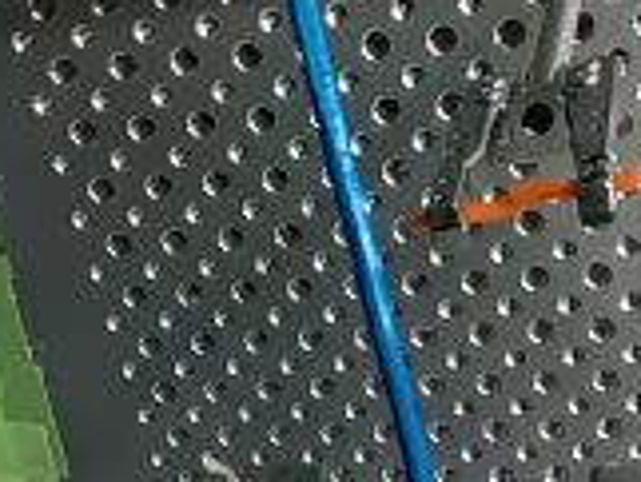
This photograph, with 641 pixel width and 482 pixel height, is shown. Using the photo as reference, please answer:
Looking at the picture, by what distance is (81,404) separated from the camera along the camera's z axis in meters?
0.452

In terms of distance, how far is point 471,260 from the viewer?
0.386 meters

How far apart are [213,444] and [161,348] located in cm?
4.3

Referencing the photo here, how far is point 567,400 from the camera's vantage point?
0.402m

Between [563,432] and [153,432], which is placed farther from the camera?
[153,432]

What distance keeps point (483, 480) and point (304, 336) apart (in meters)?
0.084

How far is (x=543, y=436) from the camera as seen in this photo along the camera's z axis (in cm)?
41.2

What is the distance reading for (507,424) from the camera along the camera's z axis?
412 millimetres

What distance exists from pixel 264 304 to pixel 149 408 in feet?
0.224

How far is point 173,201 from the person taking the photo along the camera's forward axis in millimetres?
402

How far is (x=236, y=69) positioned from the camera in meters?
0.376

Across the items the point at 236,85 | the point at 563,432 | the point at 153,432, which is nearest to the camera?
the point at 236,85

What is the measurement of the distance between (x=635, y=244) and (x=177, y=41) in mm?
154

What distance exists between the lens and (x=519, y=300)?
0.389m

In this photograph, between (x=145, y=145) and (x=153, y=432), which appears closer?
(x=145, y=145)

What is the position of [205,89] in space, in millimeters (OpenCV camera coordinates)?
(-35, -46, 381)

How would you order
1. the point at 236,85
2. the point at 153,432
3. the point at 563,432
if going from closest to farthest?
the point at 236,85 → the point at 563,432 → the point at 153,432

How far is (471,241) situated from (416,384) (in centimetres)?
6.0

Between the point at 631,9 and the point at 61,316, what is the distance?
22.3 centimetres

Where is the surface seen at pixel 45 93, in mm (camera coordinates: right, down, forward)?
(-85, -45, 396)

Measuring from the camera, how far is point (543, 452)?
0.413 metres

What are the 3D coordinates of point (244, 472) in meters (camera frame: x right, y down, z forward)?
(-0.029, 0.087, 0.450)
